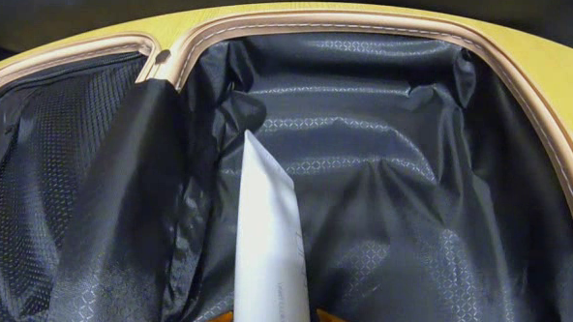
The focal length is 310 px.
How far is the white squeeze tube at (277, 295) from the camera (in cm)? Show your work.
Physical size ≈ 3.1 cm
Opposite edges: (233, 295), (308, 295)
Size in pixels = 308 - 233 = 75 px
Depth = focal length × physical size / size in pixels = 310 × 3.1 / 75 = 12.8 cm
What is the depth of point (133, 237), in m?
0.118
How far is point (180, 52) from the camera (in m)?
0.154
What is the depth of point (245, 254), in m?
0.132
